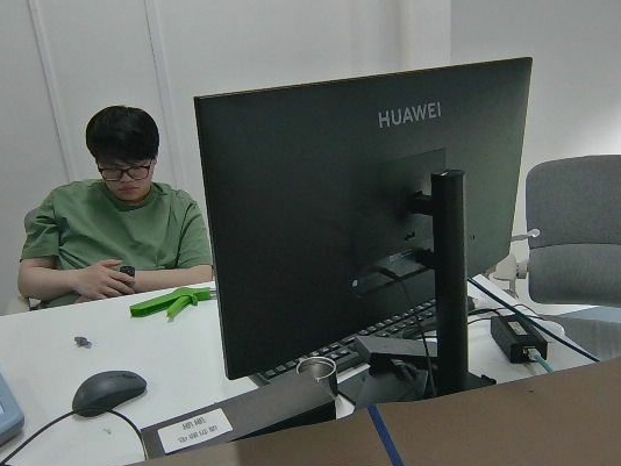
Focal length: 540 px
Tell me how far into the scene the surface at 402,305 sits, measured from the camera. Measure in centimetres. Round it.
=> 73 cm or so.
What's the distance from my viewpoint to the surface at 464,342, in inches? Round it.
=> Looks like 26 in.
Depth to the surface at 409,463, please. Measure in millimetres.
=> It's about 505 mm away.
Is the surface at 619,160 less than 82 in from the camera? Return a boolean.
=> True
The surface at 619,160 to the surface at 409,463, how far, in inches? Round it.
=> Straight line: 51 in.
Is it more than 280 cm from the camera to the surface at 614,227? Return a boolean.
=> False
